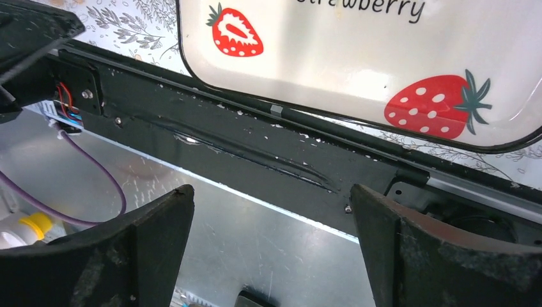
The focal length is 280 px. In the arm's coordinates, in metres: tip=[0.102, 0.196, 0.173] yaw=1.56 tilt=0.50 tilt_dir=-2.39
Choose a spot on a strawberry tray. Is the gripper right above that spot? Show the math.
Strawberry tray: pixel (422, 67)
Spot straight below the gripper: (331, 98)
Gap right in the picture ≈ 0.078 m
Gap up in the picture ≈ 0.037 m
Picture right, in the arm's axes = (cos(yaw), sin(yaw)) = (cos(1.56), sin(1.56)) = (0.011, 1.000)
Picture up, in the arm's axes = (-sin(yaw), cos(yaw)) = (-1.000, 0.011)
Move = gap right × picture right + gap up × picture up = 0.078 × (0.011, 1.000) + 0.037 × (-1.000, 0.011) = (-0.036, 0.078) m
Goal = tip + move = (0.102, 0.196) + (-0.036, 0.078) = (0.066, 0.274) m
Length of the move = √((-0.036)² + 0.078²) = 0.086 m
Lined up (within 0.02 m)? 0.086 ≥ 0.02, so no
